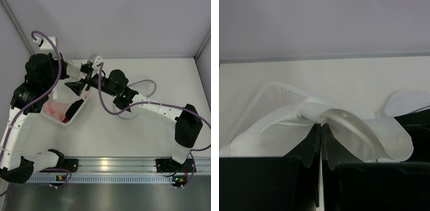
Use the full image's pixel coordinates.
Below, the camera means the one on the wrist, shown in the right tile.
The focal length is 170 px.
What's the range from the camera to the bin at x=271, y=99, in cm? 54.9 cm
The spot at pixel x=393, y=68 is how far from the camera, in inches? 28.2 in
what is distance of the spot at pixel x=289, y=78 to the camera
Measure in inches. 25.8 in
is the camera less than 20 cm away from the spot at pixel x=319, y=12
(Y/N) N
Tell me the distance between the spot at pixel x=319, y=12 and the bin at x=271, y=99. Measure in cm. 31.7 cm
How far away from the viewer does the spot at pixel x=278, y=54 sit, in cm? 69.0 cm
